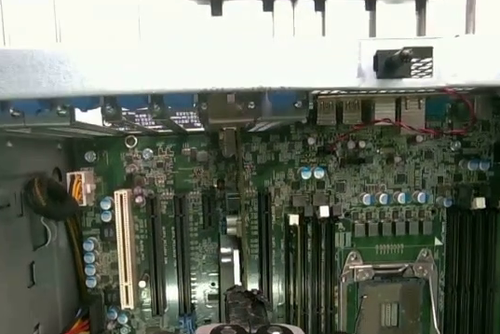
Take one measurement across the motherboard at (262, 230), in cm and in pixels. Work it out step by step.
Actual size ≈ 27.6 cm
Opposite edges: (82, 232), (448, 228)
Apparent size = sqrt((448 - 82)^2 + (232 - 228)^2) = 366 px
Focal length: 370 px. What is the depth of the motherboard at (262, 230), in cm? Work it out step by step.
Depth = focal length * actual size / apparent size = 370 * 27.6 / 366 = 27.9 cm
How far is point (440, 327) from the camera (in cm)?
28.2
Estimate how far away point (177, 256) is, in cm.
27.2
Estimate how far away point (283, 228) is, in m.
0.27
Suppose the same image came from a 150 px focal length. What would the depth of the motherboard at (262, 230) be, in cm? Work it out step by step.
Depth = focal length * actual size / apparent size = 150 * 27.6 / 366 = 11.3 cm
